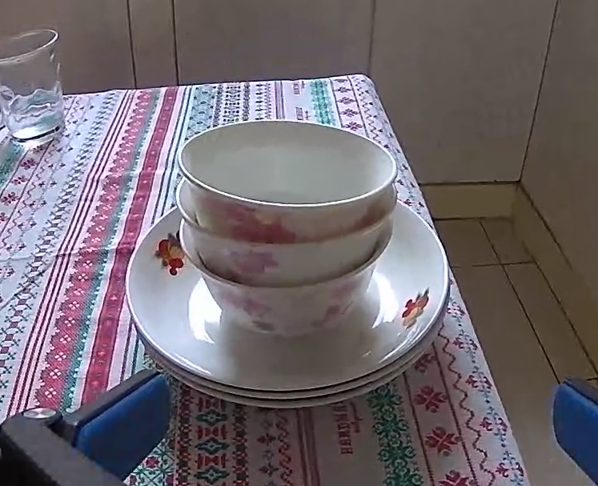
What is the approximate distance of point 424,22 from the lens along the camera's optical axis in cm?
109.3

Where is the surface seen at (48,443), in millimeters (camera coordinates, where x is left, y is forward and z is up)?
(40, 83, -31)

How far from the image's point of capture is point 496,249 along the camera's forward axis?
1.29m

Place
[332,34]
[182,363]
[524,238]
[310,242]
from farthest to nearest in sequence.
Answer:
[524,238] → [332,34] → [182,363] → [310,242]

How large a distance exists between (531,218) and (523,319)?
0.882 ft

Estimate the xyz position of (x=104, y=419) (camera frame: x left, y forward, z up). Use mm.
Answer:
(39, 110, -34)

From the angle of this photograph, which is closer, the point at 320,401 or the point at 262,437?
the point at 320,401

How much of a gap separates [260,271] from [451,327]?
0.14 metres

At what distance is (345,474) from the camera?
10.94 inches

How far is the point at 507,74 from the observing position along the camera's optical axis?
1161mm

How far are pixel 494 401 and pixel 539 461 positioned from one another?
0.68 meters

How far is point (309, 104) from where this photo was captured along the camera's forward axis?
606 mm

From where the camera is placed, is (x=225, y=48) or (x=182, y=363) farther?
(x=225, y=48)

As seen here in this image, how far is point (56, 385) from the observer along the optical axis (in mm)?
323

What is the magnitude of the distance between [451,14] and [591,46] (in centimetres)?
28.1

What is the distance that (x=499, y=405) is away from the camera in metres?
0.31

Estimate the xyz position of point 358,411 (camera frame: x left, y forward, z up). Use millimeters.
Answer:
(-31, 309, -90)

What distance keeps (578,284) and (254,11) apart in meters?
0.81

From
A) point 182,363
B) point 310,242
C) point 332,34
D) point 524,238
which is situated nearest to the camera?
point 310,242

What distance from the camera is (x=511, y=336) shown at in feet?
3.57

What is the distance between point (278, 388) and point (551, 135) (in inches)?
42.36

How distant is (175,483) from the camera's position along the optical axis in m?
0.28

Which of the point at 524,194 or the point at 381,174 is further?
the point at 524,194
